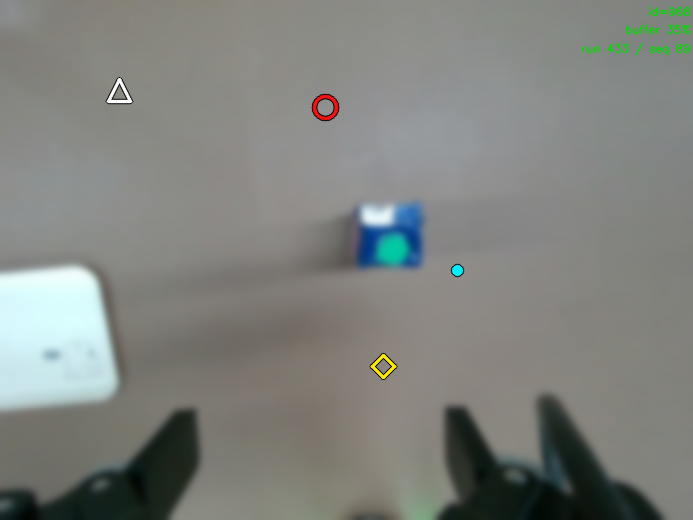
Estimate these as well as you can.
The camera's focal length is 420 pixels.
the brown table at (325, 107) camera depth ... 603 millimeters
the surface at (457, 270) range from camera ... 643 millimeters
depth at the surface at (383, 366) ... 671 millimeters
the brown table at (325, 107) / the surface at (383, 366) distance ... 406 millimeters
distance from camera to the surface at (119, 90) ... 600 millimeters
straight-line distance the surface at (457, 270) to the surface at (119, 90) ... 564 millimeters
